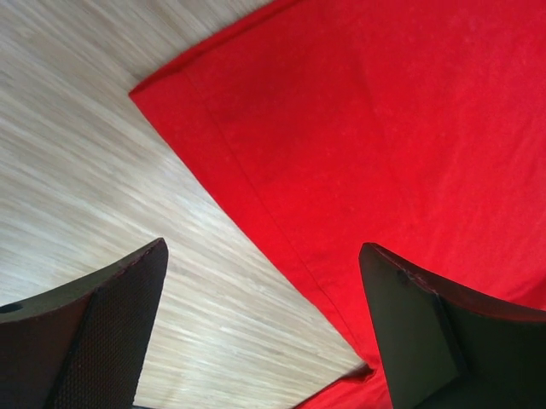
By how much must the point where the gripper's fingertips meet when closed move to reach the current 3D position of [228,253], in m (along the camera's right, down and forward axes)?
(-0.029, 0.015, 0.089)

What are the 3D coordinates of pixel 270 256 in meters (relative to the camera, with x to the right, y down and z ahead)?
(-0.003, 0.038, 0.252)

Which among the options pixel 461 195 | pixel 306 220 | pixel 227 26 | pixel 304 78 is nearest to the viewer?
pixel 227 26

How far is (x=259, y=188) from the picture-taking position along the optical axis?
216mm

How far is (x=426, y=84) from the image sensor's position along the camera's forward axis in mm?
212

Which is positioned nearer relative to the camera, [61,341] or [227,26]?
[61,341]

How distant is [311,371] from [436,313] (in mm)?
320

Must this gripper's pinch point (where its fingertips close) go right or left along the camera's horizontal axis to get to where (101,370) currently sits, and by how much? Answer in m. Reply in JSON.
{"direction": "left", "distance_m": 0.043}

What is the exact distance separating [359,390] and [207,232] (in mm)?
317

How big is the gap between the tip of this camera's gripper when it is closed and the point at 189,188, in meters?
0.077

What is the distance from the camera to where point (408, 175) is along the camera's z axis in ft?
0.819

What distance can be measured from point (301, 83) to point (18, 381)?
173mm

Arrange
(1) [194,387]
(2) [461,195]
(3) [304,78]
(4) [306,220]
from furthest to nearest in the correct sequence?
(1) [194,387]
(2) [461,195]
(4) [306,220]
(3) [304,78]

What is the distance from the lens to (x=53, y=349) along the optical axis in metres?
0.069

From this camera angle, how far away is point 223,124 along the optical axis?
0.612 ft

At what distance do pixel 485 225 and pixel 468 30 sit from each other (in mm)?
186

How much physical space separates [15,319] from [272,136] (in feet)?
0.520

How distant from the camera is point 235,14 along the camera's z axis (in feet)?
0.523

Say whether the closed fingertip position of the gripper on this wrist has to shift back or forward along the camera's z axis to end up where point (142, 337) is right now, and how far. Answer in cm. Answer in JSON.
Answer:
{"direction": "back", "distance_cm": 3.1}

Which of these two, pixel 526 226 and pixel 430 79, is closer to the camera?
pixel 430 79

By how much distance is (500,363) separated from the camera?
61 mm

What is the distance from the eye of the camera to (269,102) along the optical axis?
187 millimetres

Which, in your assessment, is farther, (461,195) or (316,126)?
(461,195)

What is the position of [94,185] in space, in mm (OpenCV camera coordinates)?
(-99, -12, 183)

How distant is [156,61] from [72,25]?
36 millimetres

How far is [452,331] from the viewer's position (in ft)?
0.252

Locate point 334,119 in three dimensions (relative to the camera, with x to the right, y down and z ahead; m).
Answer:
(0.038, -0.053, 0.206)
